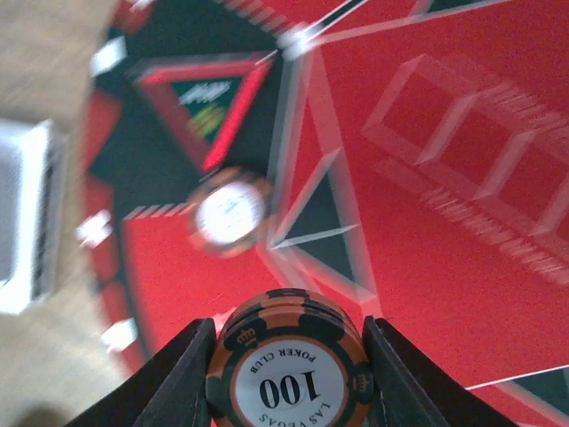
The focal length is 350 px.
How far away does the surface at (x=126, y=292) sit from the point where this was shot in m? Answer: 0.190 metres
distance camera the surface at (x=529, y=28)
[m] Answer: 0.187 metres
I need to know if the surface at (x=288, y=172) is closer than 0.28 metres to the camera. Answer: yes
distance from camera to the surface at (x=502, y=187) in m? Answer: 0.189 metres
Between the surface at (x=288, y=172) and the surface at (x=514, y=183), what's the distance in m? Answer: 0.124 metres
how far between the surface at (x=502, y=187) and the surface at (x=529, y=28)
[m] Answer: 0.087 metres
I'd like the distance from the camera to the surface at (x=514, y=183). [m] Answer: 0.189 metres
Can you tell how far the surface at (x=339, y=127) is from the camera in m? Answer: 0.188 metres
